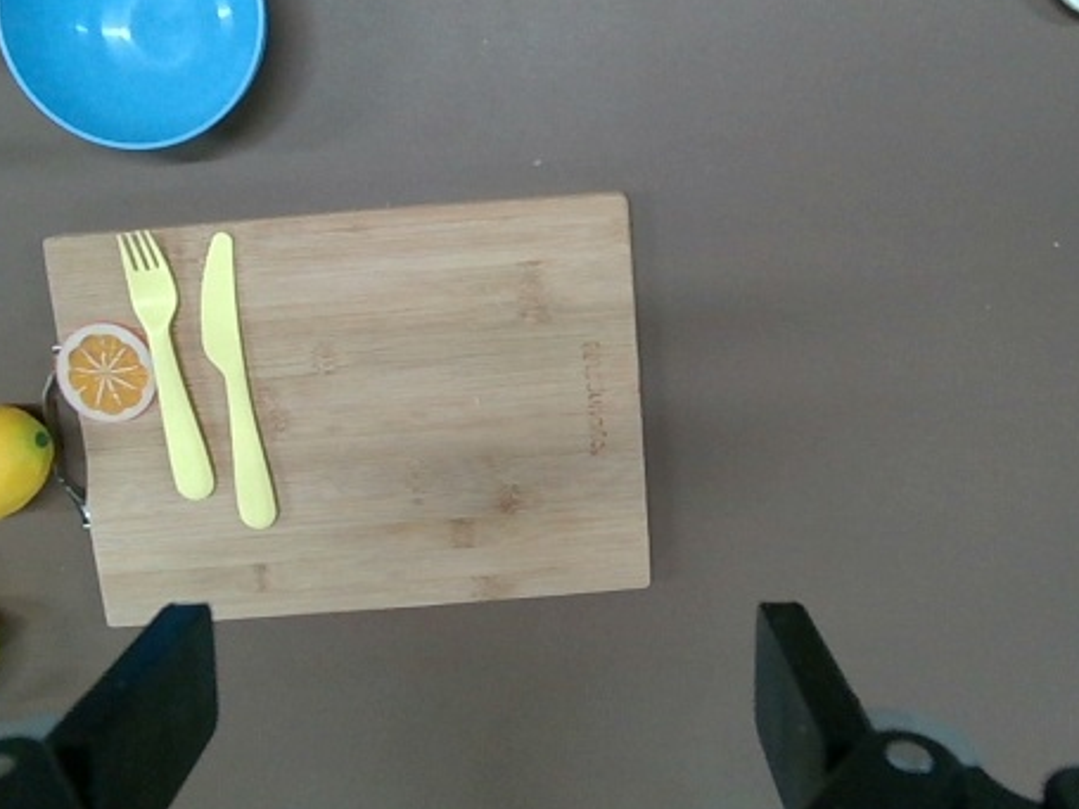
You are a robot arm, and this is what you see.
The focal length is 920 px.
(1) Shooting from very close at one fixed distance, which of the orange located at [103, 371] or the cutting board located at [439, 354] would need fewer photos stitched together to cover all of it?
[1] the cutting board
[2] the orange
Solution: 2
(2) Which of the cutting board located at [439, 354] or the orange located at [103, 371] would leave less free room in a box after being packed?
[1] the cutting board
[2] the orange
Solution: 1
